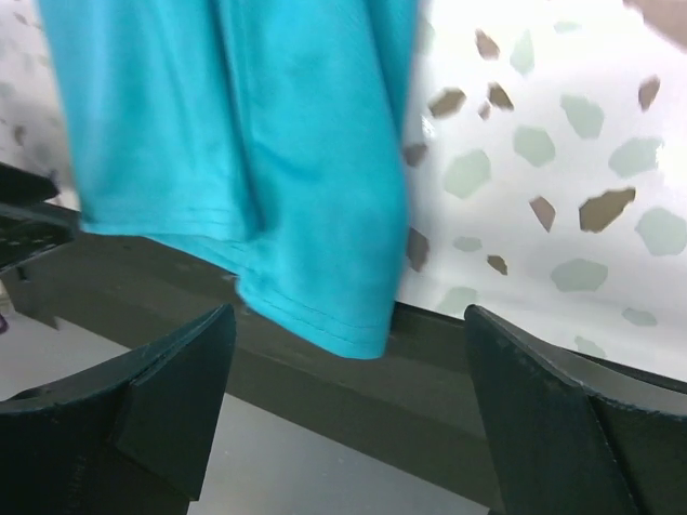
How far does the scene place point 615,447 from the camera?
2.49 inches

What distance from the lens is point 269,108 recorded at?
0.604 ft

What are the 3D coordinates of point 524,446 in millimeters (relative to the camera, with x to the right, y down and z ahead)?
(43, 44, 98)

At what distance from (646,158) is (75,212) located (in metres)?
0.331

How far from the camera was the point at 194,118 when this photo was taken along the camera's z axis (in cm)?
19.5

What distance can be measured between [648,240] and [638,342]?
0.043m

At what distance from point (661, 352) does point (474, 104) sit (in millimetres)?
119

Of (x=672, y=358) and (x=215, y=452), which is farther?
(x=215, y=452)

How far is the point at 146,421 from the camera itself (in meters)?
0.086

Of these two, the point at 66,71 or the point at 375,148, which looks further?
the point at 66,71

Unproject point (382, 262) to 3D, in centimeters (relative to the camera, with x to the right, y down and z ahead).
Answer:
(1.7, 0.2, 18.3)

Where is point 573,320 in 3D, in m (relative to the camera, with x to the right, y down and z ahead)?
(0.094, 0.026, 0.170)

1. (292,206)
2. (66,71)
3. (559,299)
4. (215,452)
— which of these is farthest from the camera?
(215,452)

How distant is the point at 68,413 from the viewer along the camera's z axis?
6.3 centimetres

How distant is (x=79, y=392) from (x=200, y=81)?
15.1 centimetres

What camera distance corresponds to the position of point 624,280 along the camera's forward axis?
6.07 inches

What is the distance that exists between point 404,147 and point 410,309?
77 mm

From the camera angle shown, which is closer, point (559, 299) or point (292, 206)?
point (559, 299)

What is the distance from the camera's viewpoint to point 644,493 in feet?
0.197

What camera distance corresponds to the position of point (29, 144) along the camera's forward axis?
29.3cm

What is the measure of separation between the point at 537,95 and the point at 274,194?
0.381 feet

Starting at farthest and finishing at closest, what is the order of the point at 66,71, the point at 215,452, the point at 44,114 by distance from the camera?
the point at 215,452 > the point at 44,114 > the point at 66,71

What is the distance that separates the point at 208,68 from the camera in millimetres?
183
